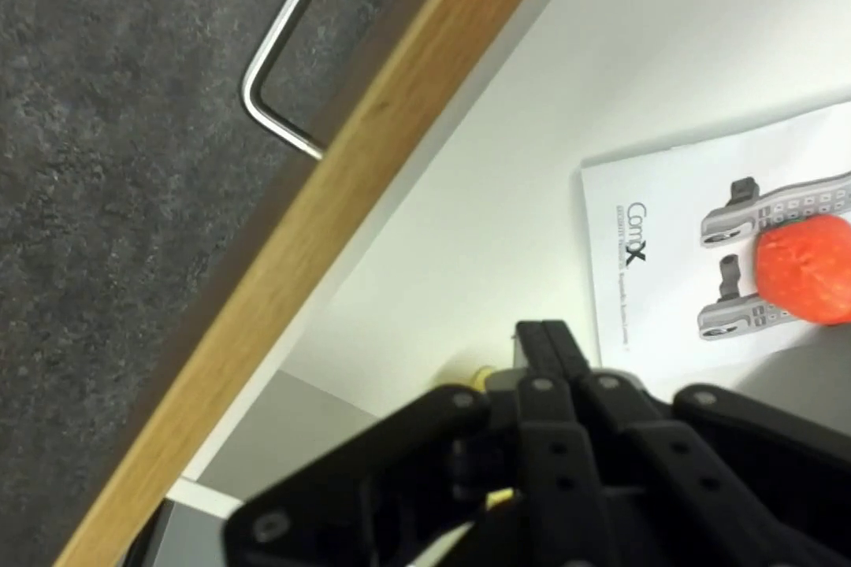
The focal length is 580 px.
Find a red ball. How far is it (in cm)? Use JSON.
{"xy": [815, 266], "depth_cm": 27.5}
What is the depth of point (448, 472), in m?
0.122
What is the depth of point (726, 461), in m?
0.112
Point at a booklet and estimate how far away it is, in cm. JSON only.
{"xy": [685, 201], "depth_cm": 27.9}
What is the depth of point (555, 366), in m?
0.138
